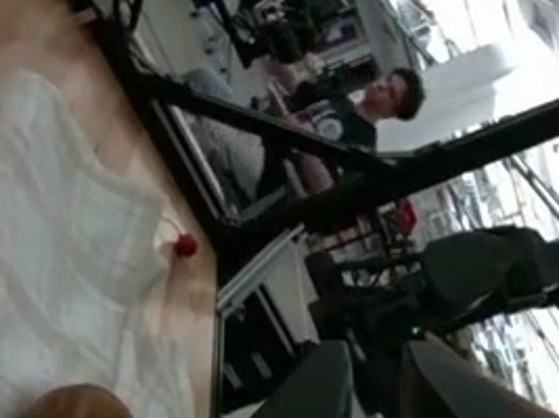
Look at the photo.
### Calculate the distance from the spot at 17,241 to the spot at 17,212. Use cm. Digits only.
1.9

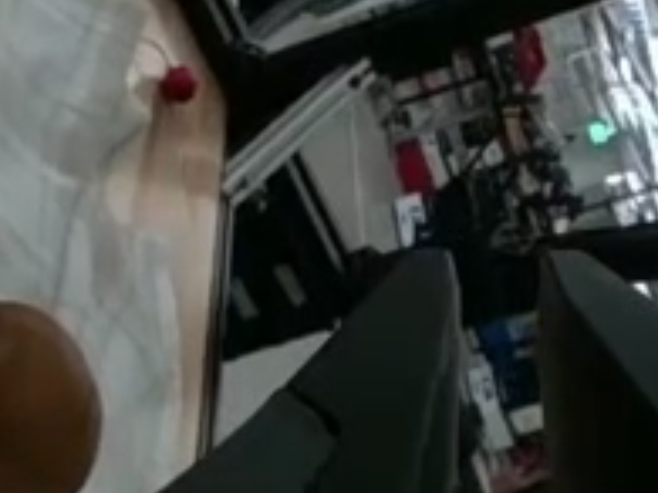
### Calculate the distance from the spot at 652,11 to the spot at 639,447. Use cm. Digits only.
468.9

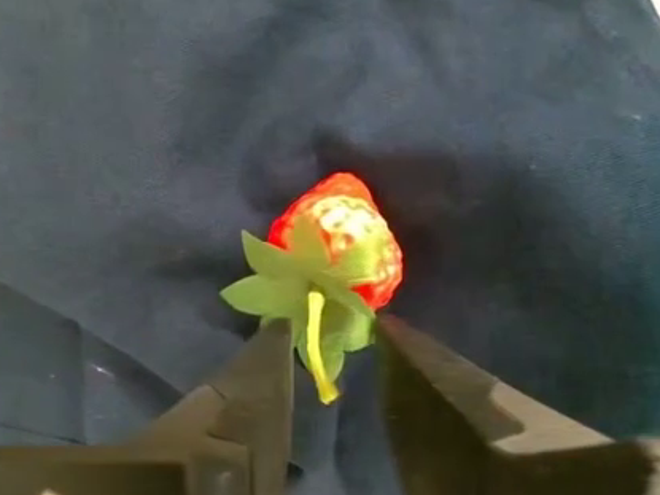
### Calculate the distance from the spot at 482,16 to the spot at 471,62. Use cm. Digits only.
1.3

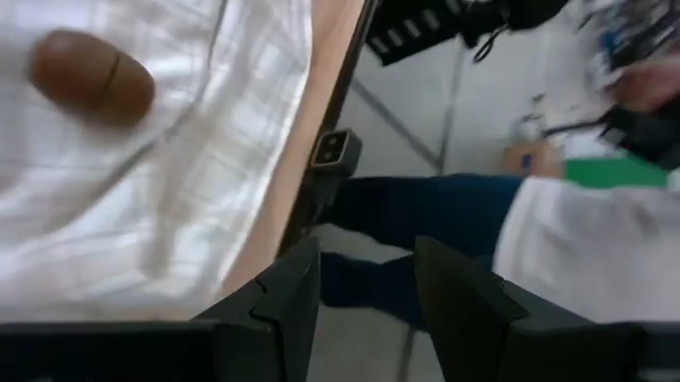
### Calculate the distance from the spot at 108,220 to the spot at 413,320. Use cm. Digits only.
57.0

